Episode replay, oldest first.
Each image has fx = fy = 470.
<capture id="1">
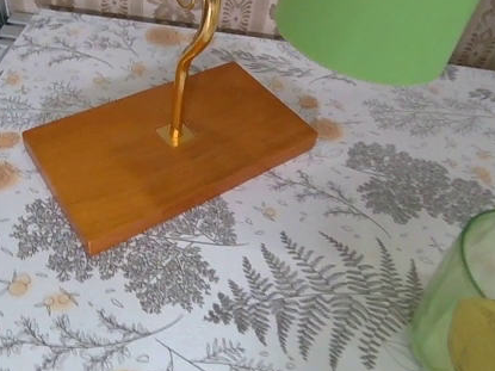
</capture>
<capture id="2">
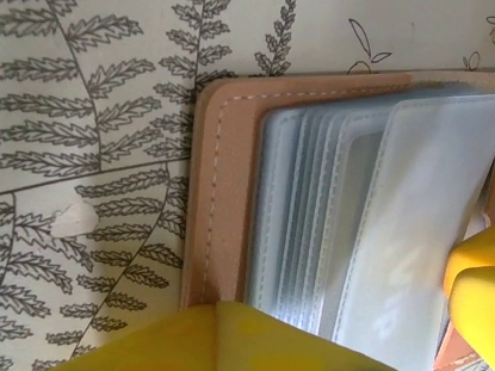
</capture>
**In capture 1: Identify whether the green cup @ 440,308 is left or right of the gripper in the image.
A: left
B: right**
B

